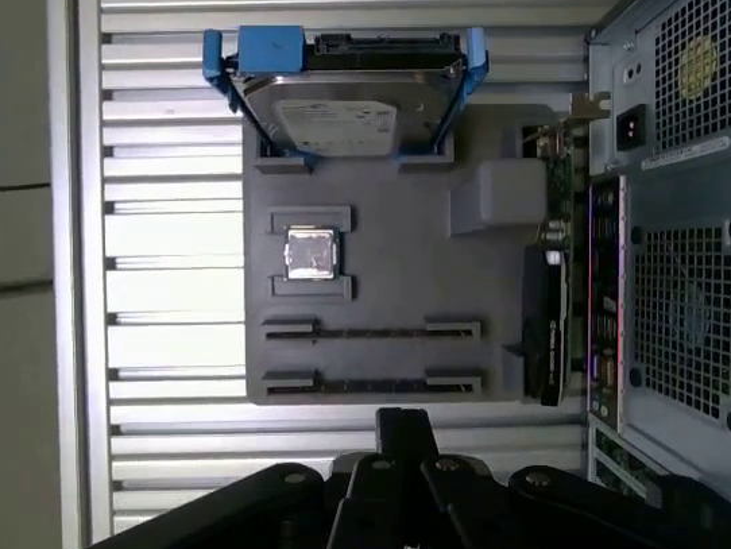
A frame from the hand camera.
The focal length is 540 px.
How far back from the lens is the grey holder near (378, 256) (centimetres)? 36.7 centimetres.
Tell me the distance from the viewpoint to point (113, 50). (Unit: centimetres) 36.9 centimetres.
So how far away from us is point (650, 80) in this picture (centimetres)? 31.2 centimetres.
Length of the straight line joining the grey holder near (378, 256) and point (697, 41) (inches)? 8.6 inches.
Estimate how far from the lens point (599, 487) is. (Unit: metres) 0.106 metres.
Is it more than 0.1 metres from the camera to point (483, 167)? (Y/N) Y.
